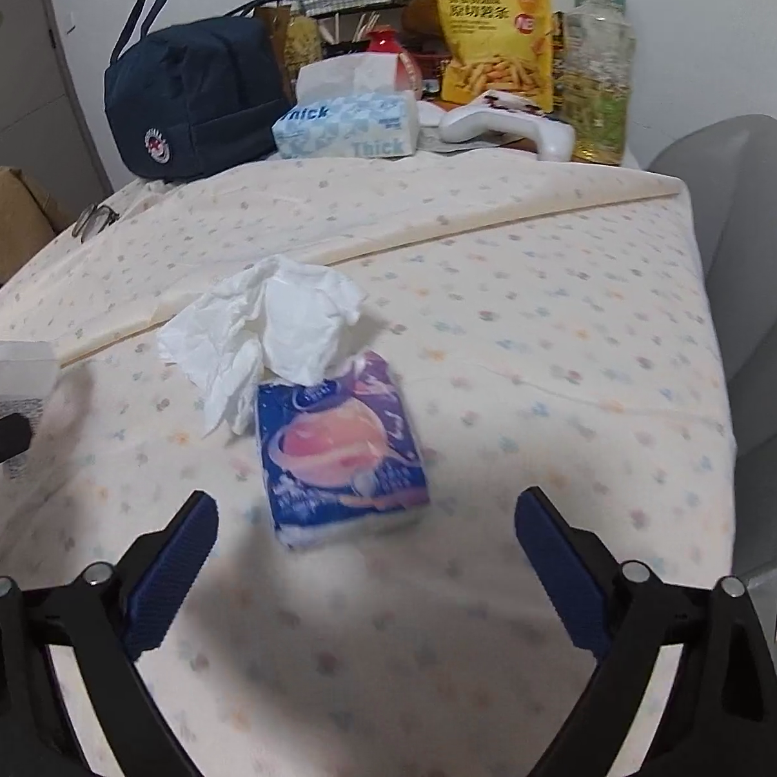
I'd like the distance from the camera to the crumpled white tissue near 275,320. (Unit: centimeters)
Roughly 16.0 centimeters.

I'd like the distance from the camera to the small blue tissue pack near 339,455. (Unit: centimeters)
Roughly 13.1 centimeters.

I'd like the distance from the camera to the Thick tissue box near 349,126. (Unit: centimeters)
Roughly 31.7 centimeters.

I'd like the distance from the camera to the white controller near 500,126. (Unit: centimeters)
Roughly 34.6 centimeters.

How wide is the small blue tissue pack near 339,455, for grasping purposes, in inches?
Around 2.2 inches across.

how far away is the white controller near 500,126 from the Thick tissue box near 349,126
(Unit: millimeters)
Around 168 millimeters, point to point.

